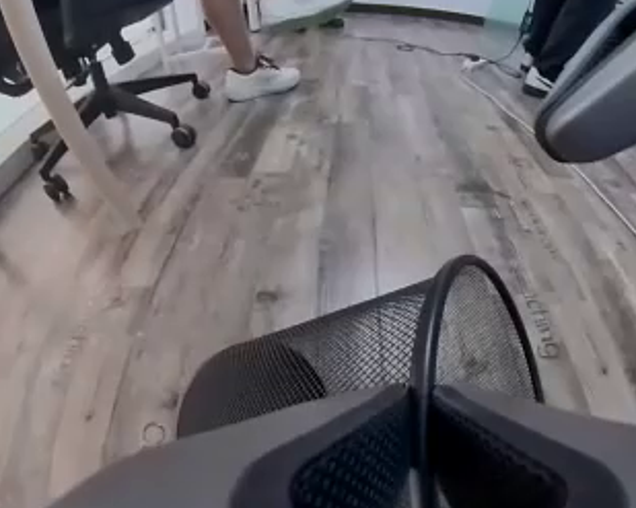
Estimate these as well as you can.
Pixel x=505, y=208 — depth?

61.2cm

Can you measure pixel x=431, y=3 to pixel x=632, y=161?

258.1cm

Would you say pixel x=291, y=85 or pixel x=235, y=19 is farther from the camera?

pixel x=291, y=85

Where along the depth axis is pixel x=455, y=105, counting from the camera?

99.8cm

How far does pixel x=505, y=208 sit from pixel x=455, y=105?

60.3cm

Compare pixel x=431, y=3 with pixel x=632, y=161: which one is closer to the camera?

pixel x=632, y=161

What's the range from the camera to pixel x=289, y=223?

64.4cm

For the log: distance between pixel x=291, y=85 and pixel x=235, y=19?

32.2cm

